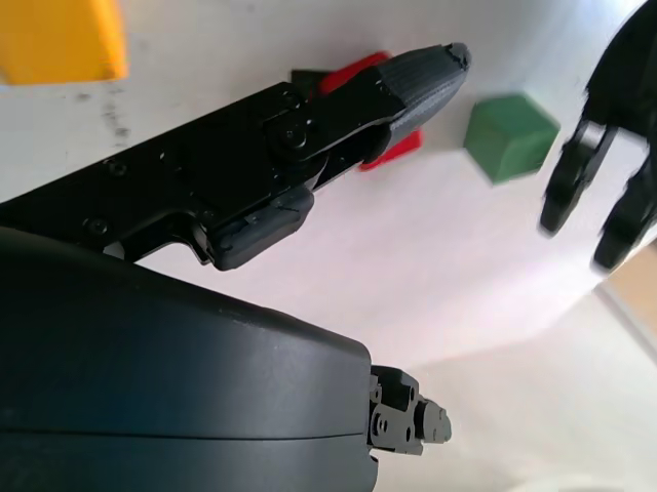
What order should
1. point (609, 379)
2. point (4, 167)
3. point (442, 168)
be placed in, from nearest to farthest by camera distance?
point (4, 167) < point (442, 168) < point (609, 379)

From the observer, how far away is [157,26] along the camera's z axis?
21.0 centimetres

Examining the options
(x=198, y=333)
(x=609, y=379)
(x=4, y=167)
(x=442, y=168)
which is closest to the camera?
(x=198, y=333)

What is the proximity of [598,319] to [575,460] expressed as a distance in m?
0.32

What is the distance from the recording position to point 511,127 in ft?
0.98

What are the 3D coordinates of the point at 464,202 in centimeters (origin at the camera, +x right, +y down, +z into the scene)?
(12.8, -4.5, 40.6)

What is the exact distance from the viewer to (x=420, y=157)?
344 mm

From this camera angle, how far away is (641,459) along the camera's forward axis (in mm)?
726

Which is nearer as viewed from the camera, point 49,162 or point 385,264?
point 49,162

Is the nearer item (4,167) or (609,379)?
(4,167)

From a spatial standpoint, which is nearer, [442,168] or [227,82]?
[227,82]

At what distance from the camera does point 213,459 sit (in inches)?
2.42

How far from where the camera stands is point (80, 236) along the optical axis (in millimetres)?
70

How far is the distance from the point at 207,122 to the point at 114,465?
0.06m

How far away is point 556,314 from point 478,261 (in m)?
0.33

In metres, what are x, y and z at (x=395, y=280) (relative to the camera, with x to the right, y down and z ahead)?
(0.069, 0.039, 0.477)

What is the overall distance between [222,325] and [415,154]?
30.2 cm

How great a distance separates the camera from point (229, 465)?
0.208ft

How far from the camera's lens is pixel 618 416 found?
0.77 metres

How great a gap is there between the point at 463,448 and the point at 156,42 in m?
0.76

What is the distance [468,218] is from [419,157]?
118 millimetres

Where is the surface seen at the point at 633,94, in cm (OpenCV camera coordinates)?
(19.0, -9.7, 25.5)

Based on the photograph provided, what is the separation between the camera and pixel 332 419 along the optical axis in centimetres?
8.3
